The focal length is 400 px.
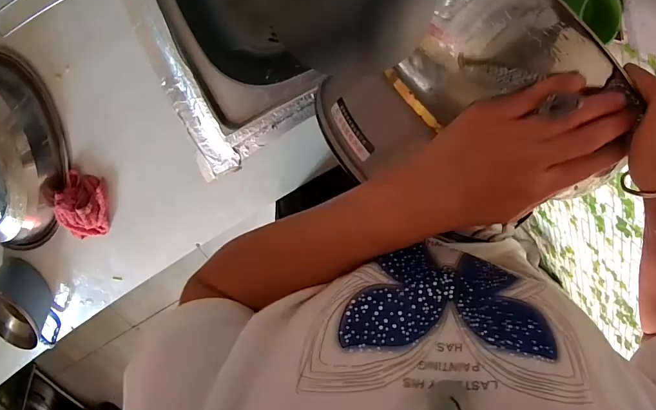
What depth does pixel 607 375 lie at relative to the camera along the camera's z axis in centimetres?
19.2

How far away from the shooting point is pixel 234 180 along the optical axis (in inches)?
22.36

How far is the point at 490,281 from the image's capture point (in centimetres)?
26.5

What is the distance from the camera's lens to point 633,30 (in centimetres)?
43.8

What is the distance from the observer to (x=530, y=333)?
22.6 centimetres

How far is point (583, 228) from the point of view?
3.270ft

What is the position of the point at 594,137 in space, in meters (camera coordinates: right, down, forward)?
(0.167, -0.043, 0.209)

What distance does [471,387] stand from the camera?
0.21m

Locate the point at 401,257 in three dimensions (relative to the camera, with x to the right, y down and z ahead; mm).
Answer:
(54, 39, 290)

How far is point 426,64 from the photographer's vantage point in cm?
27.4

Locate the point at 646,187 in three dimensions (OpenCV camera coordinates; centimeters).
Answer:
(22.6, -1.1, 21.9)

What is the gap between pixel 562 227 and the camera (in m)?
1.17
